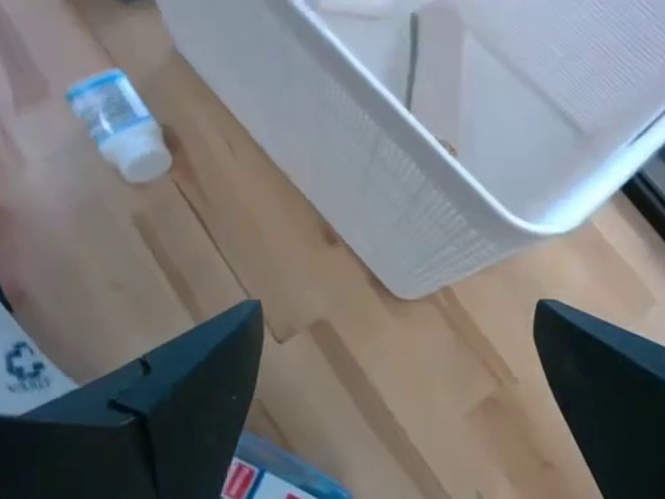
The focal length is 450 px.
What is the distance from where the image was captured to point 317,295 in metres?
0.37

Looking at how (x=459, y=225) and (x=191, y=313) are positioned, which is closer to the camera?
(x=459, y=225)

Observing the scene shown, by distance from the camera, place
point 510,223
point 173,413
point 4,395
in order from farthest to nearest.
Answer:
point 4,395 > point 510,223 > point 173,413

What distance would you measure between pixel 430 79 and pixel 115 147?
0.29 metres

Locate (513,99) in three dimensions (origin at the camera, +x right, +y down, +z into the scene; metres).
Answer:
(0.181, -0.150, 0.435)

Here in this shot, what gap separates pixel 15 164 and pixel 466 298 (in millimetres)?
392

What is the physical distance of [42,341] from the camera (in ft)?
1.13

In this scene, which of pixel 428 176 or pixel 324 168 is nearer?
pixel 428 176

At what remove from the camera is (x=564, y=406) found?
0.09 m

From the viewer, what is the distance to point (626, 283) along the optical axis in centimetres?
40.2

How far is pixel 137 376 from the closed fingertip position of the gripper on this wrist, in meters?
0.06

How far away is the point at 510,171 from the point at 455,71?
0.12 m

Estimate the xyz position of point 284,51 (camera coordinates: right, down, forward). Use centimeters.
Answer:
(-2.4, -10.2, 23.5)

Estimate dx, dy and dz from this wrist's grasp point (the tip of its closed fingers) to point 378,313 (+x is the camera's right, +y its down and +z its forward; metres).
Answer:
(0.019, 0.035, 0.265)

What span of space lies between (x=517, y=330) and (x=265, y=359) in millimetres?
213

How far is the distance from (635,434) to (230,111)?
1.347ft

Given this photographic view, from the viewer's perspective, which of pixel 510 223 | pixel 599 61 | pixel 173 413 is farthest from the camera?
pixel 599 61

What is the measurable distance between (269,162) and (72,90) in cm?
16.3

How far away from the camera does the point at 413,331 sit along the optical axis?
1.214 feet

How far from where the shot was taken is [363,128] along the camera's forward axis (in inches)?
8.54

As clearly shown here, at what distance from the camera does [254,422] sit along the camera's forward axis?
1.110 feet

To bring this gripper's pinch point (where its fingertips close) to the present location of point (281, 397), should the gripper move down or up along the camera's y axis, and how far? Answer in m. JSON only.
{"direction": "down", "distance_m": 0.093}

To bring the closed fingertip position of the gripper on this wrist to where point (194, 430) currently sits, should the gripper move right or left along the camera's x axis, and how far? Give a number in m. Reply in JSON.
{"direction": "left", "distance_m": 0.041}

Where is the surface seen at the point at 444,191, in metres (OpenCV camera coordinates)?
(0.048, -0.025, 0.191)

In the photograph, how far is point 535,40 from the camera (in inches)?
15.69

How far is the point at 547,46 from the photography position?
39.0 centimetres
